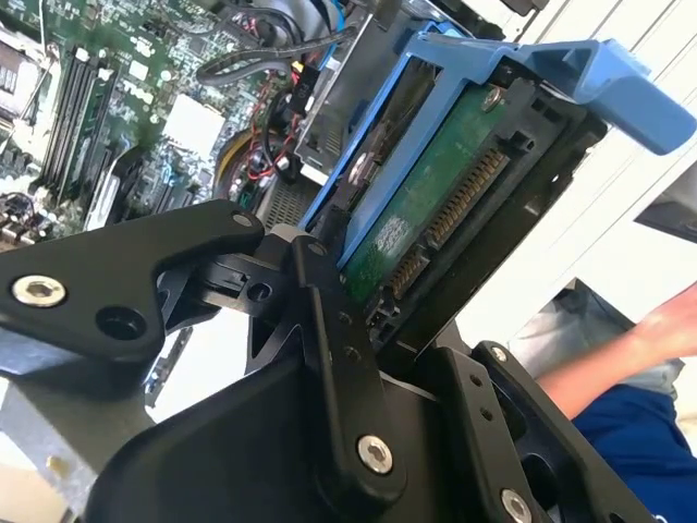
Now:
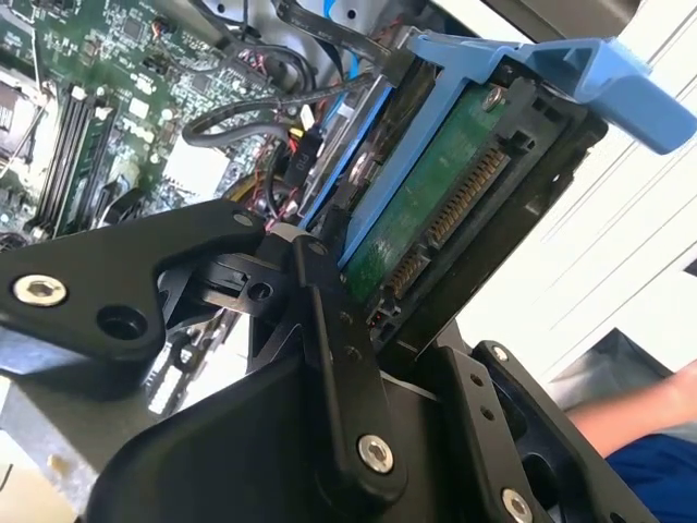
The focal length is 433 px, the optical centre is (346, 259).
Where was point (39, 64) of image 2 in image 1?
[44, 28]
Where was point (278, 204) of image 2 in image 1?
[273, 155]
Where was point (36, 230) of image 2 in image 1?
[41, 190]
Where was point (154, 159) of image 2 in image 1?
[153, 119]
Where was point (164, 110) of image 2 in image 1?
[163, 72]
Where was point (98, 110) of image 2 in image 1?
[101, 71]
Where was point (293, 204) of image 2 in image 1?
[286, 159]
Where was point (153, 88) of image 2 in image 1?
[151, 51]
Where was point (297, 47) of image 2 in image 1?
[286, 10]
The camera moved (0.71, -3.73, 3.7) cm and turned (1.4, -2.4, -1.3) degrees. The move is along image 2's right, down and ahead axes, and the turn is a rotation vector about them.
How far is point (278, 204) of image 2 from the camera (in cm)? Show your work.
Match in image 1: (273, 155)
Lens distortion: small
With the camera's turn undone = (273, 155) rotated by (-1.4, 2.4, 1.3) degrees = (294, 165)
Parallax in y = 165 - 204 = -39 px
Pixels from centre = 165 - 259 = -94 px
Depth = (focal length * move down - pixels from centre * move ahead) / parallax = (433 * (-3.73) - (-94) * 3.7) / (-39) = (-1615.09 - (-347.8)) / (-39) = -1267.29 / (-39) = 32.5 cm
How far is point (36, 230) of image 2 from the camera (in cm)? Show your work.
Match in image 1: (41, 190)
Lens distortion: small
With the camera's turn undone = (41, 190) rotated by (-1.4, 2.4, 1.3) degrees = (70, 196)
Parallax in x = 70 - 36 = 34 px
Pixels from centre = 70 - 346 = -276 px
Depth = (focal length * move right - pixels from centre * move ahead) / parallax = (433 * 0.71 - (-276) * 3.7) / 34 = (307.43 - (-1021.2)) / 34 = 1328.63 / 34 = 39.1 cm
